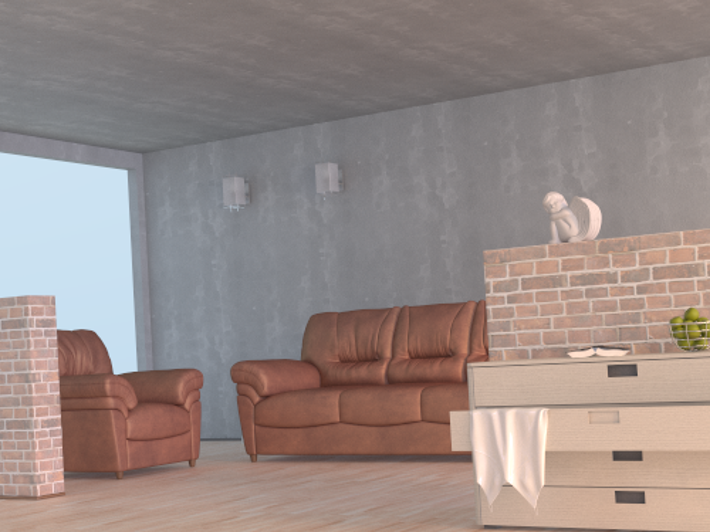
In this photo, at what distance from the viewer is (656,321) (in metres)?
4.77

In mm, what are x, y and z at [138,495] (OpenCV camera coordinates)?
(-1104, 1172, 6329)

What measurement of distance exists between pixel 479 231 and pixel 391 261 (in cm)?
75

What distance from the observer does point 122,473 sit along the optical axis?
23.8 ft

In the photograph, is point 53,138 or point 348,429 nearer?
point 348,429

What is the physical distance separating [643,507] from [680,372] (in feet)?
1.57

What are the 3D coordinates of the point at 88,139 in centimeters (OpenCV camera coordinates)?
(-212, -100, 996)

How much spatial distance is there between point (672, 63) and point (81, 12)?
4.07m

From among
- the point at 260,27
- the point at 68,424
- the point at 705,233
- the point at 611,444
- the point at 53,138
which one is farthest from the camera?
the point at 53,138

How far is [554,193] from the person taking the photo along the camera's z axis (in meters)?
5.08

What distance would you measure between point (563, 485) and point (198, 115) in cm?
550

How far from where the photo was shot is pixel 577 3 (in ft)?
22.5

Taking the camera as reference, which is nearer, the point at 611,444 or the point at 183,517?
the point at 611,444

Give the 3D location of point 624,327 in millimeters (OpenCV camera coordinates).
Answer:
(1017, 233, 4830)

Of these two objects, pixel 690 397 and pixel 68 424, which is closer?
pixel 690 397

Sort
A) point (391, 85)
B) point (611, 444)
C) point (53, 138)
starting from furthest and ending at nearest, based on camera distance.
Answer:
point (53, 138) > point (391, 85) > point (611, 444)

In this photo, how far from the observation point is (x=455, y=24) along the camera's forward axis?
7138mm

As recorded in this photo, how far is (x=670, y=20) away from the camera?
24.2ft

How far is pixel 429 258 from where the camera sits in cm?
936

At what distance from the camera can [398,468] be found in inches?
280

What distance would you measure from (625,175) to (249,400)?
116 inches

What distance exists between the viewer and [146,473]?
7607mm

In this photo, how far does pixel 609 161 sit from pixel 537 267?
387 centimetres
